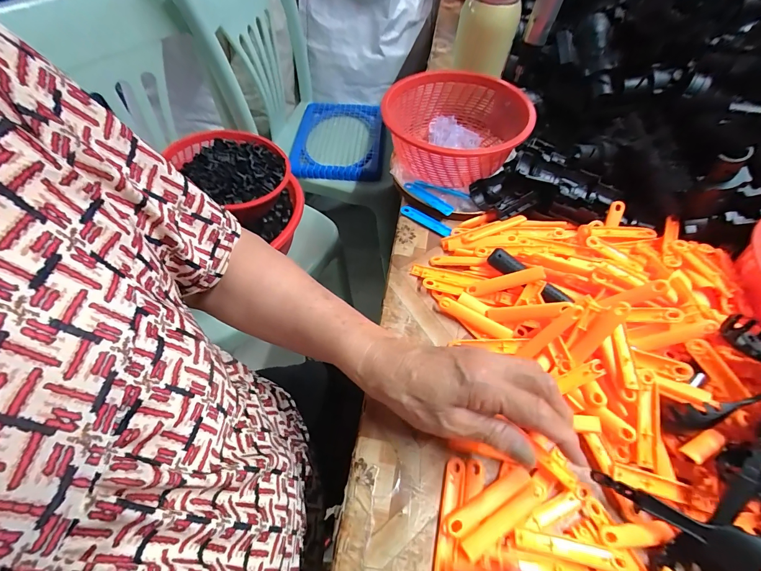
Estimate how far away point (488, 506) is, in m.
0.261
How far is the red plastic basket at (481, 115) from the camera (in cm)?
45.7
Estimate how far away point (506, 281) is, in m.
0.352
